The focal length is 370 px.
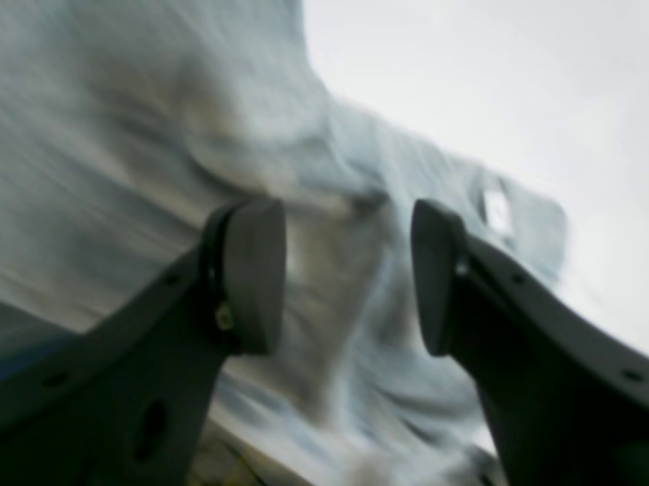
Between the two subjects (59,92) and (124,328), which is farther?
(59,92)

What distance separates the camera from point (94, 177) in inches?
5.99

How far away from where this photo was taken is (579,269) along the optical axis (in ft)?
0.60

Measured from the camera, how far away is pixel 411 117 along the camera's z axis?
0.578 ft

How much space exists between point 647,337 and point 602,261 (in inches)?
1.89

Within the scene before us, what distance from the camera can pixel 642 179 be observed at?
0.596 ft

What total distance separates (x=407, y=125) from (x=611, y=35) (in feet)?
0.39

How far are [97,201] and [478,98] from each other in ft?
0.58

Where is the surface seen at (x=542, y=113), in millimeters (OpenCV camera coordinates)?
(110, -65, 180)

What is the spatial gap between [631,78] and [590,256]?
94 mm

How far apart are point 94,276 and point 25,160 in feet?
0.18

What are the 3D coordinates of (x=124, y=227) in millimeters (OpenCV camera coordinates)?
(-81, -6, 155)

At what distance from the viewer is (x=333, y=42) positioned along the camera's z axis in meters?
0.17

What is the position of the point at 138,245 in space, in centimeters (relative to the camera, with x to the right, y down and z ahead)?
(-7.5, 0.1, 15.5)

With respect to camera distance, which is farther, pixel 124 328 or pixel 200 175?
pixel 200 175

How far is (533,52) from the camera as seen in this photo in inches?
7.05

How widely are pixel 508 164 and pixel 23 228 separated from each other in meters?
0.22

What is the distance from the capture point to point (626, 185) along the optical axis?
18.2 centimetres

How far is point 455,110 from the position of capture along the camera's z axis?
0.18 metres

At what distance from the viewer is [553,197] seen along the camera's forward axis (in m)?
0.18

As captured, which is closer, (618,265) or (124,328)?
(124,328)
